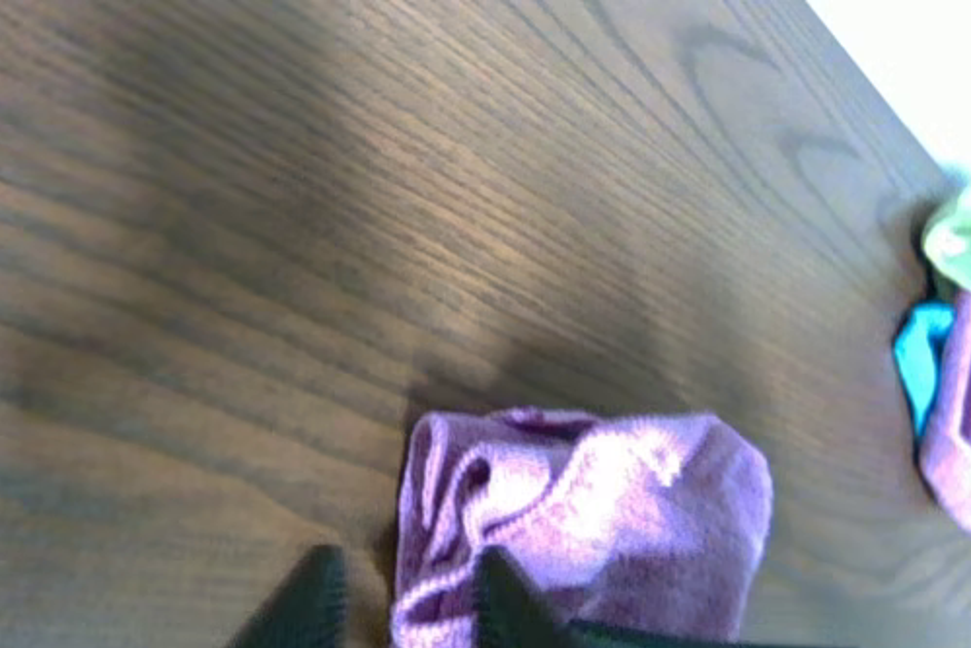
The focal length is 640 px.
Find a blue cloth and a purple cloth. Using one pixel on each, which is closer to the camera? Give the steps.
Blue cloth: at (931, 320), depth ≈ 45.8 cm
Purple cloth: at (623, 504), depth ≈ 17.4 cm
Comparison: 17.4 < 45.8
Closer: purple cloth
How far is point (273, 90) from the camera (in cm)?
17.5
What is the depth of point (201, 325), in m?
0.161
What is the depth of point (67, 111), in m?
0.145
